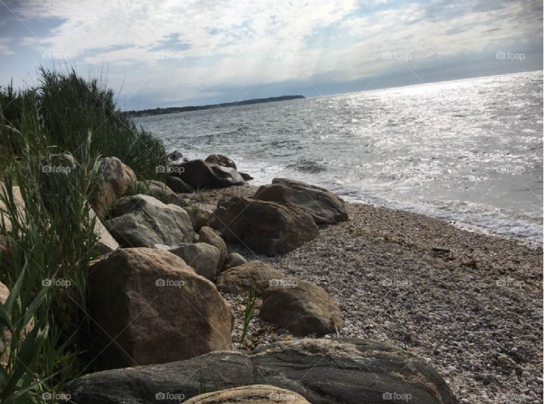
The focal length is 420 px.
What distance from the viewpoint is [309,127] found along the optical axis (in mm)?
30000

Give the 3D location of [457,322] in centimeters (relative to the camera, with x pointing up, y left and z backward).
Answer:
(-128, -197, -450)

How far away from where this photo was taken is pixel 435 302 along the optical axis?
4934 millimetres

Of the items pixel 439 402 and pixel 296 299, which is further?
pixel 296 299

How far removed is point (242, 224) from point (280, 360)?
14.7ft

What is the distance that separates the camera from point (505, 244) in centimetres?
721

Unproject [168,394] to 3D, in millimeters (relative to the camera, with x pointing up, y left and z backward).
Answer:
(-984, 531, -2168)

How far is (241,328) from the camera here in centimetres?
396

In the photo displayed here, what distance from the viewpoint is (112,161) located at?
5.86 meters

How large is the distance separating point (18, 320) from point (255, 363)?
4.10ft

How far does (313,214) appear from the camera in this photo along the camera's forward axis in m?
8.22

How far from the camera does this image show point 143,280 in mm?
3066

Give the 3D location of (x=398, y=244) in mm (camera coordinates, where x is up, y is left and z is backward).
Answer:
(-709, -2118, -7098)

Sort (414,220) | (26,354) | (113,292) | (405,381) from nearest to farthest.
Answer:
(26,354)
(405,381)
(113,292)
(414,220)

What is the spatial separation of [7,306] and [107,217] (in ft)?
11.6

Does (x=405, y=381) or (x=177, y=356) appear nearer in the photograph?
(x=405, y=381)

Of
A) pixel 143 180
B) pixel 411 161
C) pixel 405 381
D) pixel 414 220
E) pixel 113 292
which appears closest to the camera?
pixel 405 381

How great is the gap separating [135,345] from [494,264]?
5.40 metres

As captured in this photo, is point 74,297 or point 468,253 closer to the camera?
point 74,297

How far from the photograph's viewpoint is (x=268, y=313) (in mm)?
4152

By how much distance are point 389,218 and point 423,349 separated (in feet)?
17.1

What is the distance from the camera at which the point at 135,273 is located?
3037 millimetres

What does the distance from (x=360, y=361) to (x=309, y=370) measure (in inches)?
13.6
